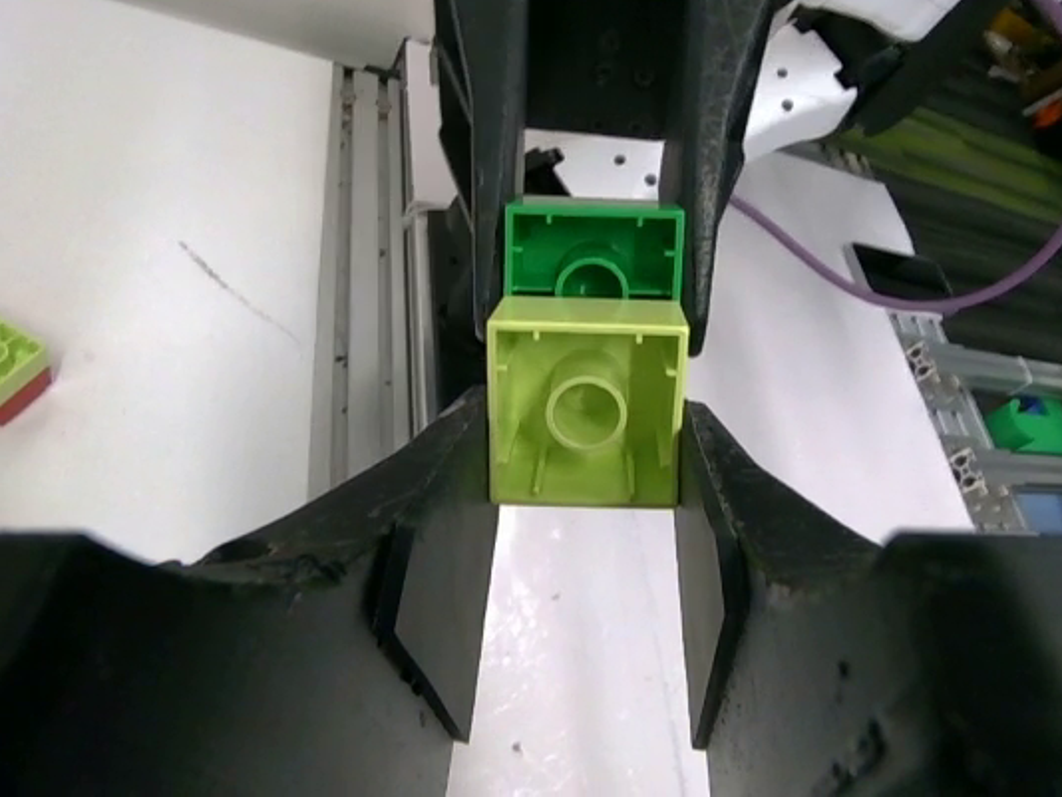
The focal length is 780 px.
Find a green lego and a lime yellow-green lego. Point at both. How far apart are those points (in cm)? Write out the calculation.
Green lego: pixel (585, 384), depth ≈ 12.5 cm
Lime yellow-green lego: pixel (14, 358), depth ≈ 37.8 cm
Gap in the image plane ≈ 29.0 cm
Depth gap = 37.8 − 12.5 = 25.3 cm
Total distance = √(gap in the image plane² + depth gap²) = √(29.0² + 25.3²) = 38.5 cm
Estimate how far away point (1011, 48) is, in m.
4.355
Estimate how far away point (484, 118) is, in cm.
14.5
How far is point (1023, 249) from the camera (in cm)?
313.6
